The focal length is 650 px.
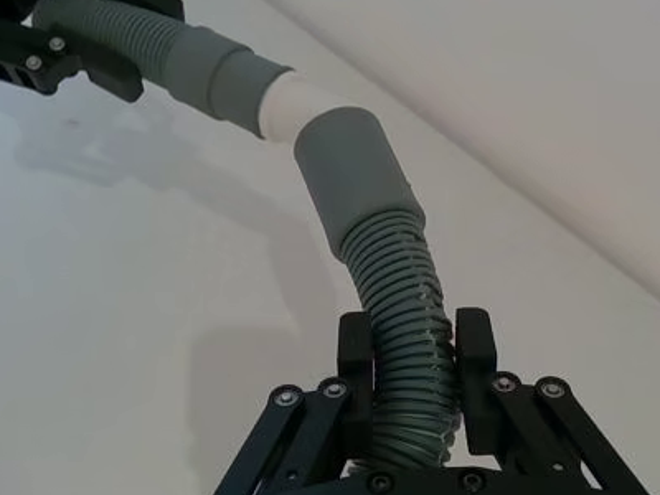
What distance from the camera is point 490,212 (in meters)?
0.402

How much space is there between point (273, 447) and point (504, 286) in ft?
0.830

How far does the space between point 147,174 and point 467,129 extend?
223 millimetres

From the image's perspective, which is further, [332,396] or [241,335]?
[241,335]

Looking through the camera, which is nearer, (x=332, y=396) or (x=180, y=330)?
(x=332, y=396)

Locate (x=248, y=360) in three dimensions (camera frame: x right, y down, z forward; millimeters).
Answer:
(-38, 54, 312)

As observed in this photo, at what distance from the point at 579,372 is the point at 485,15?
230mm

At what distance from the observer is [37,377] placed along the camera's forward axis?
0.954 ft

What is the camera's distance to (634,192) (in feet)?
1.293

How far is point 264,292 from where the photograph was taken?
33.8cm

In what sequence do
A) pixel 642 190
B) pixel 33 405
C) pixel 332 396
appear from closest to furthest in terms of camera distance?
pixel 332 396 < pixel 33 405 < pixel 642 190

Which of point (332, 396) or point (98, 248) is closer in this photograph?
point (332, 396)

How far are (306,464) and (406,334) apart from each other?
0.147 feet

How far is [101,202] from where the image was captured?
36.4 cm

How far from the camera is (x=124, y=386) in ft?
0.961

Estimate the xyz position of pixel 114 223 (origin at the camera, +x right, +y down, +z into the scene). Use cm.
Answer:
(-11.3, -1.2, 35.5)

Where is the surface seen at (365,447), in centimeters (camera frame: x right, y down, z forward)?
(0.8, 4.7, 15.2)

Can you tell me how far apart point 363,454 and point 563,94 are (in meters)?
0.318

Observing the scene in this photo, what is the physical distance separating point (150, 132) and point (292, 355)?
173mm

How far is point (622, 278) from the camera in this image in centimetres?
39.0

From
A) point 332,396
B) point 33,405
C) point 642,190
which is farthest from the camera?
point 642,190

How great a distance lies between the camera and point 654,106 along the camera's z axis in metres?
0.361

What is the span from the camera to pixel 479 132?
458 mm
